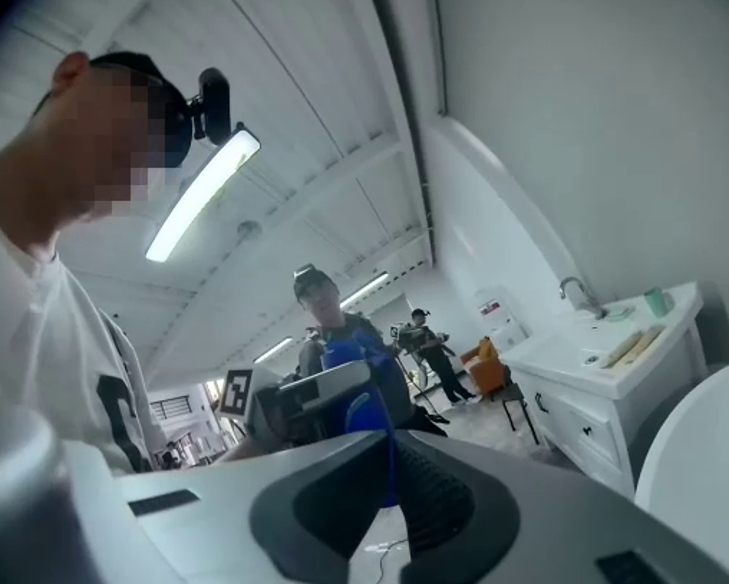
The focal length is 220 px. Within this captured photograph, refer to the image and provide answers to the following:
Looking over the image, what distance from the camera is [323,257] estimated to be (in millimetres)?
3577

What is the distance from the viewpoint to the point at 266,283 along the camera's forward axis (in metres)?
3.328

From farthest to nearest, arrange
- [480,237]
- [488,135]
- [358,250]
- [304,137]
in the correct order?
[358,250] → [480,237] → [304,137] → [488,135]

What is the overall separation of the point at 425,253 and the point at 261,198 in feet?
10.938

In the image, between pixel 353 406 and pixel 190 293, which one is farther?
pixel 190 293

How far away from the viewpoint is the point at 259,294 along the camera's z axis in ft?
11.381

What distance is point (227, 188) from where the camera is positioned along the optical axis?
1738 millimetres

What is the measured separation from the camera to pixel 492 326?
7.101 ft

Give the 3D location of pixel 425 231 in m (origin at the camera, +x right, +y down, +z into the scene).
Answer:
(1.117, -1.149, 3.940)

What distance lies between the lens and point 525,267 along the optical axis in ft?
4.553

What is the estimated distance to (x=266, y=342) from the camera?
463.7cm

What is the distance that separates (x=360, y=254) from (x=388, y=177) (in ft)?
5.812

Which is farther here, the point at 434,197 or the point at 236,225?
the point at 434,197

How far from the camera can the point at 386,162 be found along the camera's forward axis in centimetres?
234.4

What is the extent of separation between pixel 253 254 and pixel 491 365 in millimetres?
3343

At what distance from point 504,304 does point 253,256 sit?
2842mm

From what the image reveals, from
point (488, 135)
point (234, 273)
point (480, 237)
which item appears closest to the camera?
point (488, 135)

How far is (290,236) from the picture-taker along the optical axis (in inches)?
107.47

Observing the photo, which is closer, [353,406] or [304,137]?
[353,406]

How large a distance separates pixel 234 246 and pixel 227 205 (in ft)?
1.951

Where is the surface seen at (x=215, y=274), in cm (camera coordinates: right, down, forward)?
(-182.8, -25.0, 247.0)

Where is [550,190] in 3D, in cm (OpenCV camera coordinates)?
(104.3, -63.3, 95.8)

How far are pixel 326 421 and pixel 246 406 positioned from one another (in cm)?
8.8
